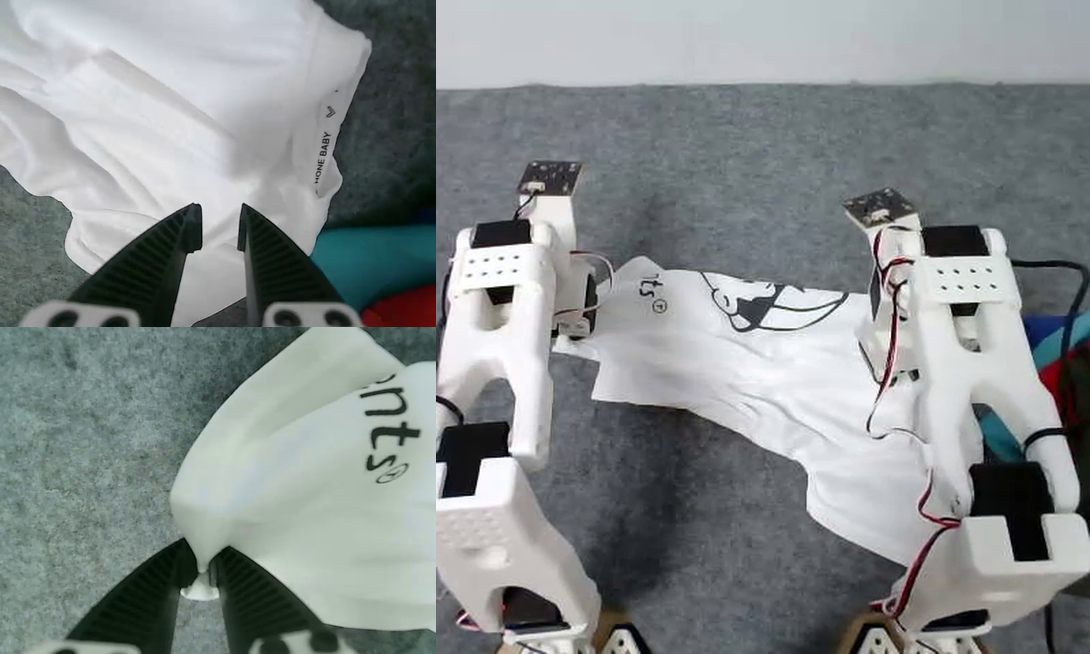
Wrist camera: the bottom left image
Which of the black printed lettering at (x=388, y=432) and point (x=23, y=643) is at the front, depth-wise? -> black printed lettering at (x=388, y=432)
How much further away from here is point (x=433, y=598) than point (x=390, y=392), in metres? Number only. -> 0.020
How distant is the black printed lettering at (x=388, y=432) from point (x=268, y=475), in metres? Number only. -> 0.049
